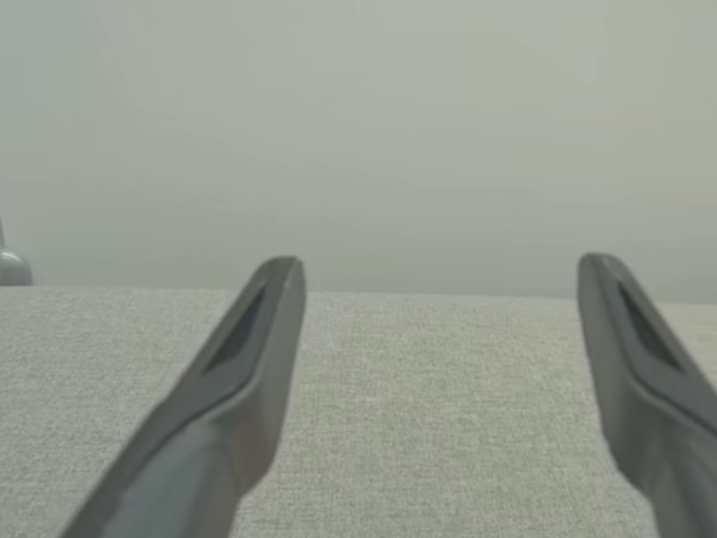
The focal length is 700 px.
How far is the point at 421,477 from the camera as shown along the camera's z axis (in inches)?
12.62

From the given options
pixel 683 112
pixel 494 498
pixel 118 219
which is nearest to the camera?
pixel 494 498

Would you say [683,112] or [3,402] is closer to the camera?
[3,402]

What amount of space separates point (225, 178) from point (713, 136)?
1.543 ft

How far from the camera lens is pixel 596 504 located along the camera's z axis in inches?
12.05

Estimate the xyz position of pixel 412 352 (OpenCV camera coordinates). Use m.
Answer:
(0.033, 0.048, 0.411)

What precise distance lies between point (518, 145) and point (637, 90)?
0.118m

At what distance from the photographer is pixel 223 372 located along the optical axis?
0.279ft

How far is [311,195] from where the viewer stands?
2.278 ft

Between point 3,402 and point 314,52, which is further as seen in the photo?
point 314,52

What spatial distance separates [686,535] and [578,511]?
25.6 cm

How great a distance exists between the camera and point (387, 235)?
2.334 ft

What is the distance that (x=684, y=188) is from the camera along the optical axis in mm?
661

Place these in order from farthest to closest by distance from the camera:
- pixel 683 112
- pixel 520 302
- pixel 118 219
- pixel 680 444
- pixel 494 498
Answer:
1. pixel 118 219
2. pixel 683 112
3. pixel 520 302
4. pixel 494 498
5. pixel 680 444

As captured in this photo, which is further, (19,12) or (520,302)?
(19,12)

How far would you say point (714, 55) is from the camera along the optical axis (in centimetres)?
59.5

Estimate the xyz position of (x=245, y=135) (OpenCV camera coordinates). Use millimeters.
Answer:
(-106, -129, 669)

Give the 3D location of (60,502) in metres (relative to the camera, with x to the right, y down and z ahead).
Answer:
(-0.124, 0.098, 0.307)

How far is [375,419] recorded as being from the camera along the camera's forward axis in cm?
35.4

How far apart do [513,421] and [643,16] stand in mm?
414

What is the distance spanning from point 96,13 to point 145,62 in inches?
2.23

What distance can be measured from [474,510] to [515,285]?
0.448 metres

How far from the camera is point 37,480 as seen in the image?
319mm
